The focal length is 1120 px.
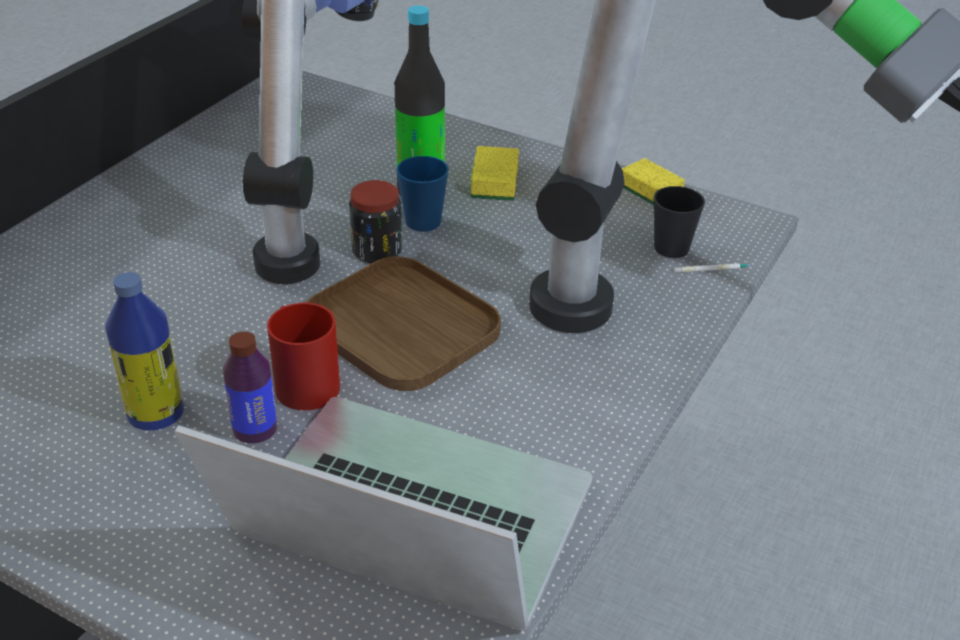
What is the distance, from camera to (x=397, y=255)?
5.367ft

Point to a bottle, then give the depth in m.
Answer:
(249, 390), 1.286 m

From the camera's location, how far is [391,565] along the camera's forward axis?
44.32 inches

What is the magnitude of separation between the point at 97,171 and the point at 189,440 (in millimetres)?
892

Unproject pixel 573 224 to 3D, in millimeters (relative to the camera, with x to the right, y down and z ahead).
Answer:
(118, -121, 1413)

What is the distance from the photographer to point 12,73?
4.025m

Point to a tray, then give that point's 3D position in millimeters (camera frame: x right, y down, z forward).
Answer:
(407, 322), at (-98, 3, 1521)

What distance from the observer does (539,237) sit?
169.3 centimetres

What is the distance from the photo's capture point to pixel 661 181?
1.765 m

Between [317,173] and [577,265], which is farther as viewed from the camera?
[317,173]

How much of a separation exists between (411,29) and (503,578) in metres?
0.883

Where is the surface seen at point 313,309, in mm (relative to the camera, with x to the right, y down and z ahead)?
(-206, -13, 1384)

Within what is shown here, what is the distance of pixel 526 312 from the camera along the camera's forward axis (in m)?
1.548

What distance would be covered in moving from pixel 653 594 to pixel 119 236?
50.20 inches

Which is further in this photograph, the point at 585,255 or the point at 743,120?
the point at 743,120

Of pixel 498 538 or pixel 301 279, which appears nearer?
pixel 498 538

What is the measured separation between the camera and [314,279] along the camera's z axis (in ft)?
5.242

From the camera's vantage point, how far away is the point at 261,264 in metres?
1.574

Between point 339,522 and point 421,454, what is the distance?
243 millimetres
